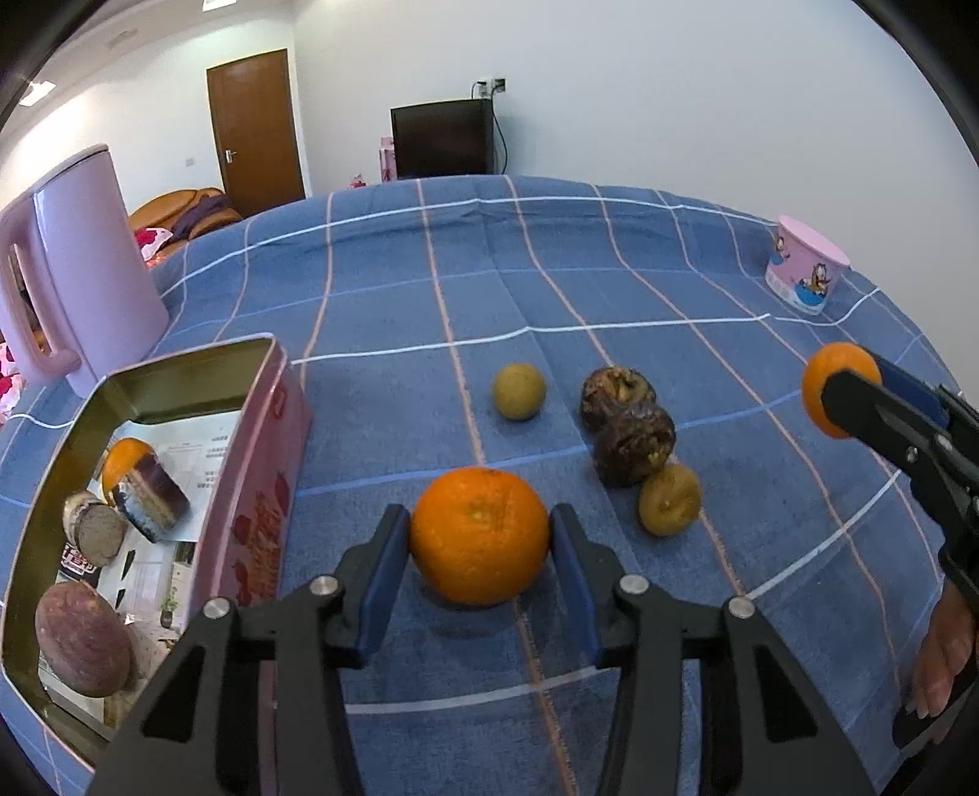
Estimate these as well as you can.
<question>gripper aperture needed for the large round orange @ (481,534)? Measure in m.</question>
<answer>0.042 m</answer>
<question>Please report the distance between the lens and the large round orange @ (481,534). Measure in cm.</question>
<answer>10.1 cm</answer>
